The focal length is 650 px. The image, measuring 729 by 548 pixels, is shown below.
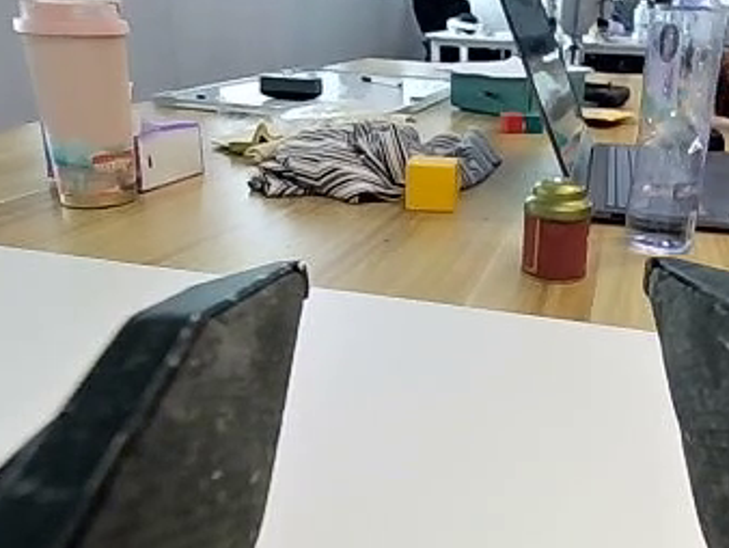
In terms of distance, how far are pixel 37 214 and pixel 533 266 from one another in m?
0.462

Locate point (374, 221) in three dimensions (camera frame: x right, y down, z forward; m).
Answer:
(0.010, -0.051, 0.632)

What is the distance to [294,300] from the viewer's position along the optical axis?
0.331 ft

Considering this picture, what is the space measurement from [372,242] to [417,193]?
3.92 inches

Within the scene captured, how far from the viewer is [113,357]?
7.0 cm

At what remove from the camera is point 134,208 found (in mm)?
674

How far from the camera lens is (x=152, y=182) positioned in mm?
734

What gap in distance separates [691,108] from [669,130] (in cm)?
2.3

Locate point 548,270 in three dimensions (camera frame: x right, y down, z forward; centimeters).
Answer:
(14.3, -0.3, 49.2)

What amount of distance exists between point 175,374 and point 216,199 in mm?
651

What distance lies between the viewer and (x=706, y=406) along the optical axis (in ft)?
0.247

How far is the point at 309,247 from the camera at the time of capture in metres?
0.573

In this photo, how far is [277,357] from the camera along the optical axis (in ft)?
0.307

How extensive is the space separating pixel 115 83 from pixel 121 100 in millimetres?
18

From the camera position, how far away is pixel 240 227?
62.3 cm

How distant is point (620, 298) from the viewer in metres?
0.466

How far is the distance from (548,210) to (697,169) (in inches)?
5.73

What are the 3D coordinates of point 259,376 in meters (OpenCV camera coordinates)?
(-0.013, 0.013, 0.087)
